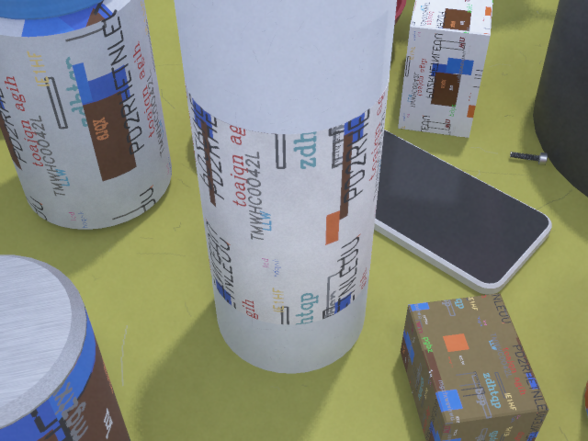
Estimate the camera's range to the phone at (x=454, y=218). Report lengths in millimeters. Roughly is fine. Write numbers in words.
Four hundred twenty-eight millimetres.
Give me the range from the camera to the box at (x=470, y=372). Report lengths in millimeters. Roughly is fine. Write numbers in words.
Three hundred twenty-four millimetres.
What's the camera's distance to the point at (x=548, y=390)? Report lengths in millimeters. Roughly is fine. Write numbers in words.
Three hundred sixty-two millimetres.
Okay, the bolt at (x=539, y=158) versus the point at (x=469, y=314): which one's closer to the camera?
The point at (x=469, y=314).
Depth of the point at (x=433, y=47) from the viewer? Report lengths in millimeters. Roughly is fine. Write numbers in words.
Four hundred forty-four millimetres.
